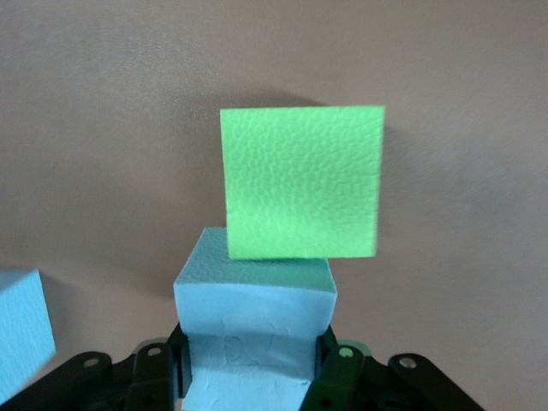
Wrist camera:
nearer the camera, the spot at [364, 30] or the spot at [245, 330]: The spot at [245, 330]
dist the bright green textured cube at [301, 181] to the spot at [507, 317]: 19 centimetres
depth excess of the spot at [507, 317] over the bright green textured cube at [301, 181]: 9 centimetres
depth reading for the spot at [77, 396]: 10 centimetres
